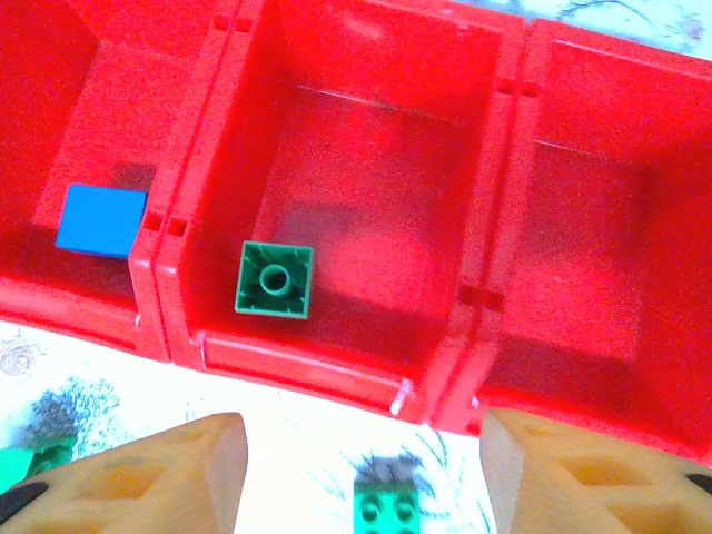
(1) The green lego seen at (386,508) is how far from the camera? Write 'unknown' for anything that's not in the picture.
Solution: 7.9 inches
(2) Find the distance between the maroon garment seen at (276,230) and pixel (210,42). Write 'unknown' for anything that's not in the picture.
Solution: unknown
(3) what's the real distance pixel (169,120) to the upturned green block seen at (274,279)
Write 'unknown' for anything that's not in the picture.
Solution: 4.9 inches
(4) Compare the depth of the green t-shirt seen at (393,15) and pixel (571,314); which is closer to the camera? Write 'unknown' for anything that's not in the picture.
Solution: unknown
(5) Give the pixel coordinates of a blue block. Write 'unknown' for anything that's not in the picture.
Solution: (101,219)
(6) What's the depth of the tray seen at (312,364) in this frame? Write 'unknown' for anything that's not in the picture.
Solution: 7.4 inches
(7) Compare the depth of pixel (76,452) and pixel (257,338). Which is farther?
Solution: Pixel (76,452)
